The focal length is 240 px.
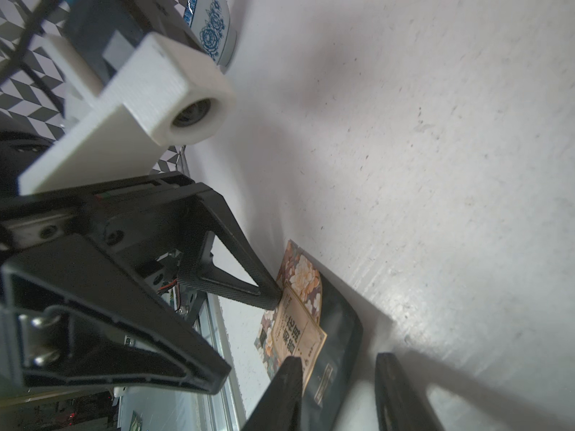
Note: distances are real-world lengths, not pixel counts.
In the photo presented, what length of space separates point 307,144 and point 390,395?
0.13 metres

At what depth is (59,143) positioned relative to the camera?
107 millimetres

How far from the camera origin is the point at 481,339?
0.07m

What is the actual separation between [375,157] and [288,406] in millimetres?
97

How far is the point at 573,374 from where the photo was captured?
0.163ft

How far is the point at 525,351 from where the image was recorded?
58 millimetres

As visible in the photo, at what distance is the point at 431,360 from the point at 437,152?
7.1cm

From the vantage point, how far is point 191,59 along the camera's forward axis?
0.10 meters

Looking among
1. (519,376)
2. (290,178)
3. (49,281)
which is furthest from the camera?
(290,178)

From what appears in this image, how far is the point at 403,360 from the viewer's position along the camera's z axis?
0.281 feet

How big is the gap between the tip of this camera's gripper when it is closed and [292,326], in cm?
4.9

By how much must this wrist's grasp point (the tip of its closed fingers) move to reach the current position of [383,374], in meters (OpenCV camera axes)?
(0.018, -0.005, -0.018)

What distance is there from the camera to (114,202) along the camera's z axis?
12.7 cm

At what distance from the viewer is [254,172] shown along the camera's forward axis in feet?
0.68

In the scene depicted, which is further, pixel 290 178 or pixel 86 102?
pixel 290 178

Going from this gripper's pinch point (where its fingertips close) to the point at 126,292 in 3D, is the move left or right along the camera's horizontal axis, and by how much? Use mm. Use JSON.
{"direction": "left", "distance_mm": 75}

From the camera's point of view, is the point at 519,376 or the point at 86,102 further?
the point at 86,102

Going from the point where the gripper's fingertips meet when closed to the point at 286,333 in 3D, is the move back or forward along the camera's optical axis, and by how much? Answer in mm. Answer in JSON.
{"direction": "forward", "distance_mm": 51}

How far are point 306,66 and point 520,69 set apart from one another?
0.420ft

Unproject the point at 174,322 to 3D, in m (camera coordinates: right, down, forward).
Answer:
(-0.046, 0.042, 0.105)

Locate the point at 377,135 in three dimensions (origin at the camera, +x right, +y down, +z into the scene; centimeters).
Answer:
(4.3, -3.5, 10.9)

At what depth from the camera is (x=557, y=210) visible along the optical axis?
0.185ft

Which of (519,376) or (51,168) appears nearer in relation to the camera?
(519,376)

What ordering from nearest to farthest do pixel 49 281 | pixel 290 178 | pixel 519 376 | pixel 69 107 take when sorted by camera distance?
1. pixel 519 376
2. pixel 49 281
3. pixel 69 107
4. pixel 290 178

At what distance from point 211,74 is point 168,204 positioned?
0.07 m

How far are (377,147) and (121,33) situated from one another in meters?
0.10

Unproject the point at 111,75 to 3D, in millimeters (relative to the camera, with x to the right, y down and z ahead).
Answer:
(-62, -47, 98)
